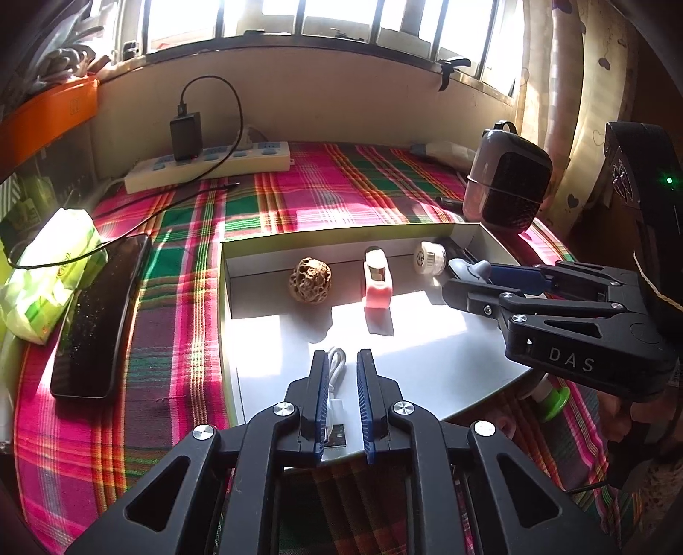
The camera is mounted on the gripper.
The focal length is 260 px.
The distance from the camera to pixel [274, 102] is 37 cm.
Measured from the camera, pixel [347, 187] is 32 cm away.
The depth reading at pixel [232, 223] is 24 cm.
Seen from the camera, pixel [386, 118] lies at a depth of 44 cm.
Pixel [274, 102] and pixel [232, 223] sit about 30 cm from each other.
